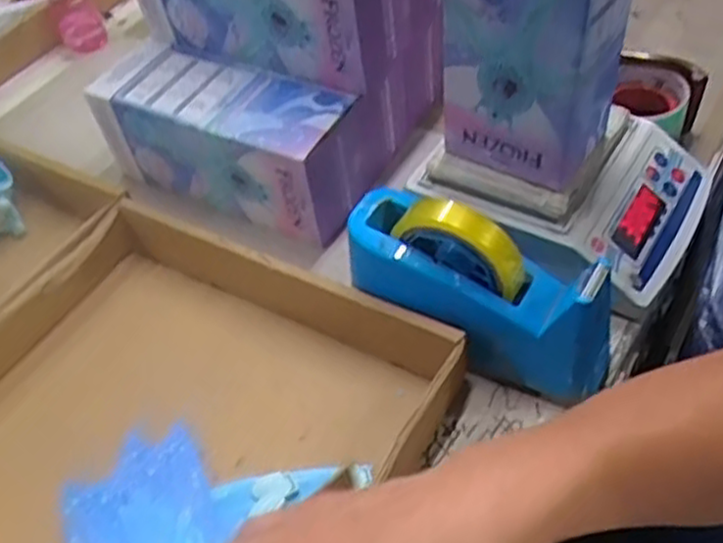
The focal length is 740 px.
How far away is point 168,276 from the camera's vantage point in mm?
633

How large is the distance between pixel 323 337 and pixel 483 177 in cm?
18.6

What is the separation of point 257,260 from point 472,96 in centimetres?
21.4

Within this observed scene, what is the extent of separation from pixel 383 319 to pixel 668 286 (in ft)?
0.809

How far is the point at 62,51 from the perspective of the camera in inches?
37.97

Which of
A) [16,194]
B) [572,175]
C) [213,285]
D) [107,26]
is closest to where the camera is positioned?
[572,175]

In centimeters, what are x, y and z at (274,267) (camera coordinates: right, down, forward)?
(-7.0, -0.4, 59.2)

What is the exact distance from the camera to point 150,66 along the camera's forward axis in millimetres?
713

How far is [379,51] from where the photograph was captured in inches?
25.19

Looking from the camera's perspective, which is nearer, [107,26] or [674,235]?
[674,235]

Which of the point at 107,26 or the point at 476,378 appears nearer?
the point at 476,378

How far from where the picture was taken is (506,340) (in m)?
0.521

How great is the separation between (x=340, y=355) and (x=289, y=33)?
0.918 feet

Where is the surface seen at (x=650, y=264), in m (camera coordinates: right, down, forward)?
(0.230, -0.006, 0.586)

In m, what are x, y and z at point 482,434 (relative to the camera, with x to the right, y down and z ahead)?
(0.086, 0.116, 0.525)

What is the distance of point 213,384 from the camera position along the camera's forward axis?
58.2 centimetres

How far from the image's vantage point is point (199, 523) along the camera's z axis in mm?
494

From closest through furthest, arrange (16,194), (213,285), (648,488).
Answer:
(648,488) < (213,285) < (16,194)

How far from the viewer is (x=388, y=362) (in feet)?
1.889

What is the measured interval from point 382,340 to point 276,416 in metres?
0.098

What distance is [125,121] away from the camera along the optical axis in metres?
0.691

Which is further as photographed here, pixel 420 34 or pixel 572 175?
pixel 420 34

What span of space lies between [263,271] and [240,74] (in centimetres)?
20.5
